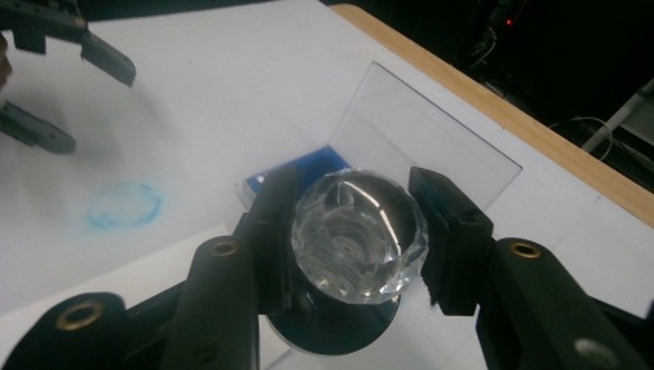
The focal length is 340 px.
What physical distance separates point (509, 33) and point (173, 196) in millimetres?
2052

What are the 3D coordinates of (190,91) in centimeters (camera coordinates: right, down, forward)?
(-14.2, -9.9, 35.0)

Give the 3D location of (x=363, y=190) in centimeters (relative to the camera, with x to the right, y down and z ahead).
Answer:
(1.0, 0.1, 9.2)

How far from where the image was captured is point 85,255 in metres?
0.219

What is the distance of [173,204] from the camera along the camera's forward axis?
25.6cm

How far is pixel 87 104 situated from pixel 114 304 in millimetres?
330

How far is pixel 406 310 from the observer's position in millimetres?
228

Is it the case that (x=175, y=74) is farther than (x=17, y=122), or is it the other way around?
(x=175, y=74)

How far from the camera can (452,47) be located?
158.3 centimetres

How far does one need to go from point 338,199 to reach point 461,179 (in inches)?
6.69

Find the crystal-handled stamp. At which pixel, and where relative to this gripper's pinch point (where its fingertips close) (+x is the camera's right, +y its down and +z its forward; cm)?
[357, 235], offset (-0.1, 0.5, -2.4)

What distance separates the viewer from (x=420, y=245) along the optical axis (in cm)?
8.6

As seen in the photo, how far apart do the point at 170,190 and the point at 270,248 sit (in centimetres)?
21.6

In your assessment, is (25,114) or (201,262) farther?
(25,114)

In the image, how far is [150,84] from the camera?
34.9 cm

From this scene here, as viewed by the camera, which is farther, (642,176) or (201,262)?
(642,176)

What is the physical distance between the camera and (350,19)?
577 millimetres

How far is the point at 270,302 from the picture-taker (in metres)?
0.081
